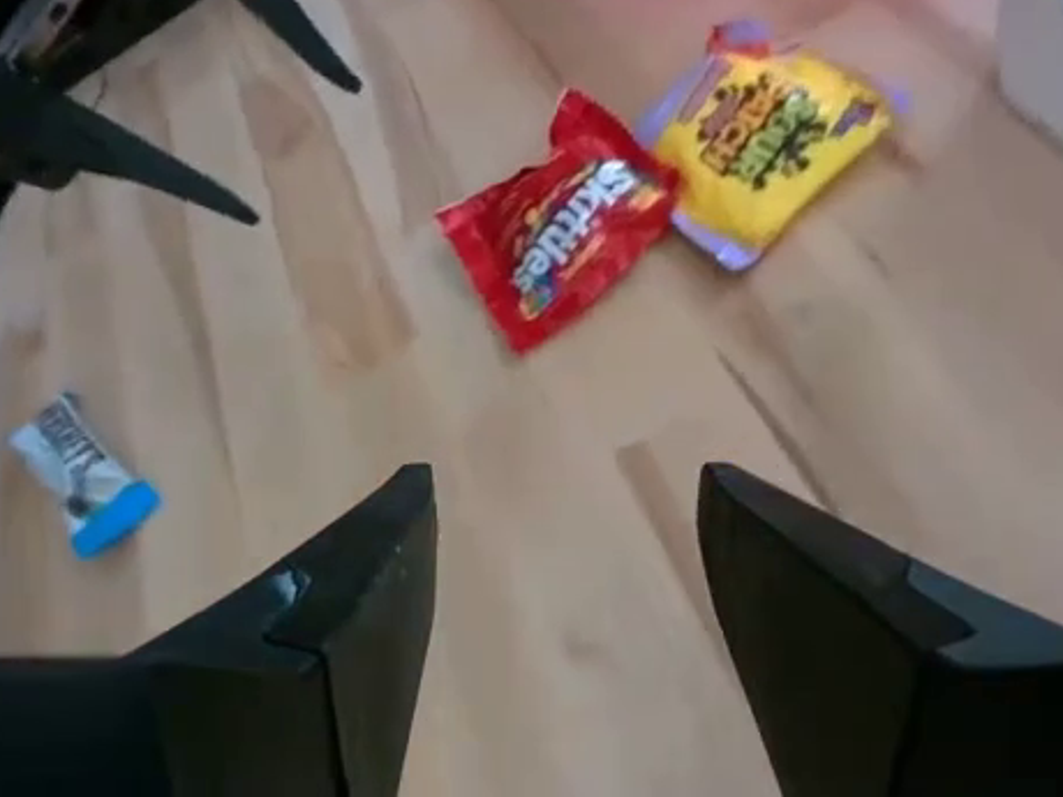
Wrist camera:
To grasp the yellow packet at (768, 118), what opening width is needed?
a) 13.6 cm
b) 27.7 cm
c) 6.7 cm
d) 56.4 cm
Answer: c
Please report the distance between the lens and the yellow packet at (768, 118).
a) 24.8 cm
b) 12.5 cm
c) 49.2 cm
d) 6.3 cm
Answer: a
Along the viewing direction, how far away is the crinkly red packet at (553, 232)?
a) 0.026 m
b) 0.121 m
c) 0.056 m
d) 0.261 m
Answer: d
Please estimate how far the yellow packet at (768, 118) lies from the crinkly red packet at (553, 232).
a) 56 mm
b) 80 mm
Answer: b
